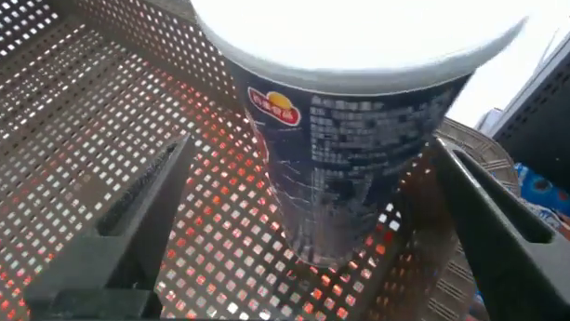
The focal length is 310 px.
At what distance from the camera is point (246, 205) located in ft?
0.88

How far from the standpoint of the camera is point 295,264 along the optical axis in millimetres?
241

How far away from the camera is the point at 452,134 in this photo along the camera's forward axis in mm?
190

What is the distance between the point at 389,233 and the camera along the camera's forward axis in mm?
244

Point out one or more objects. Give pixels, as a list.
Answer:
- blue can (343, 170)
